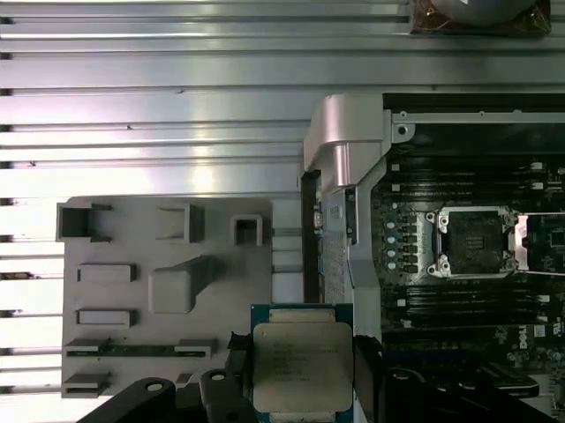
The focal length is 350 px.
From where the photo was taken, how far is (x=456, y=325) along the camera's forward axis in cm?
36.1

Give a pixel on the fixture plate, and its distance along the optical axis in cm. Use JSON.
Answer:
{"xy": [169, 292], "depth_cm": 23.0}

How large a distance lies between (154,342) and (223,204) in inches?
6.40

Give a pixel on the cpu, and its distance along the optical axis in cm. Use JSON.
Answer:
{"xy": [302, 363], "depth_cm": 14.9}

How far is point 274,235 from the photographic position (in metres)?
0.379

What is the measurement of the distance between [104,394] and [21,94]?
33.4 cm

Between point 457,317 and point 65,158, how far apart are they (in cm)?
45.0

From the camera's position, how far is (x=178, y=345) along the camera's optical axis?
34.9cm

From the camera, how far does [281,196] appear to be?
0.380 meters

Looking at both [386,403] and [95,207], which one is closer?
[386,403]

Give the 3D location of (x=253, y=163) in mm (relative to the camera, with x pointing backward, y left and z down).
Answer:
(-381, 30, -58)

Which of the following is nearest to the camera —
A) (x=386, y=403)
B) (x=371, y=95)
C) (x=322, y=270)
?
(x=386, y=403)

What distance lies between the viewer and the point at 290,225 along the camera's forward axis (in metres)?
0.380

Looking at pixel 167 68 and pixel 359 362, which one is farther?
pixel 167 68

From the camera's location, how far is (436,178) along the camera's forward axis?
36.6cm

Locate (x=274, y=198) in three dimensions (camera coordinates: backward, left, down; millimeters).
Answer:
(-380, 8, -19)

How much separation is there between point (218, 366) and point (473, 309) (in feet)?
0.891

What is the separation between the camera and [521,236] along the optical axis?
0.355 m

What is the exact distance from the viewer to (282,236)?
379 mm
